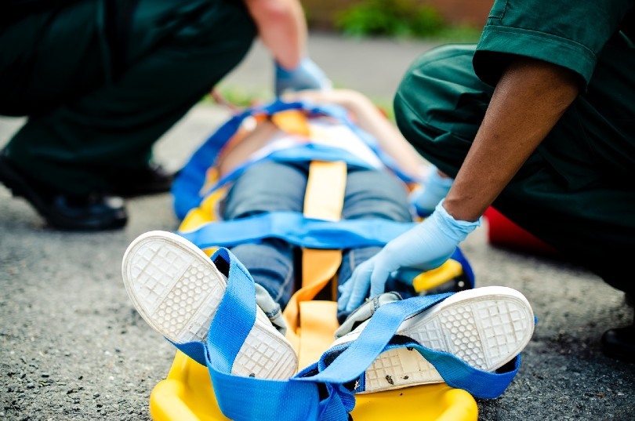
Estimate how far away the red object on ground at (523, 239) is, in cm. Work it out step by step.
Endpoints: (486, 210), (555, 256)
True span ≈ 24.2 cm
Span in pixels = √((555 - 486)² + (256 - 210)²) = 83 px
Focal length ≈ 630 px
Depth = focal length × true span / span in pixels = 630 × 24.2 / 83 = 183.7 cm
